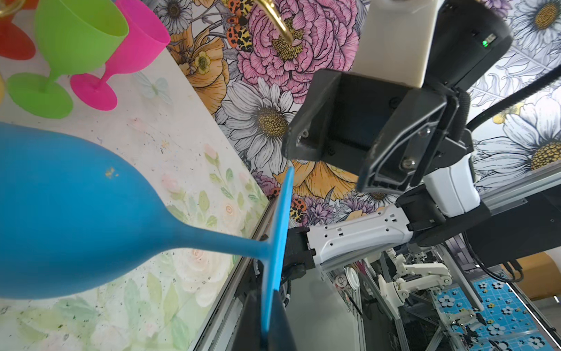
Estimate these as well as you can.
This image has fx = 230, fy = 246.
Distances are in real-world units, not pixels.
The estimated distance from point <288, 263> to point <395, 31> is 41 centimetres.
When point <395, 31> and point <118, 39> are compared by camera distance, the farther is point <118, 39>.
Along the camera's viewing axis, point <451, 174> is 38 centimetres out.
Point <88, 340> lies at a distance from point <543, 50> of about 99 centimetres.
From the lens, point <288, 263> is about 47 centimetres away.
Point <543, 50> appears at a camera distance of 59 centimetres.
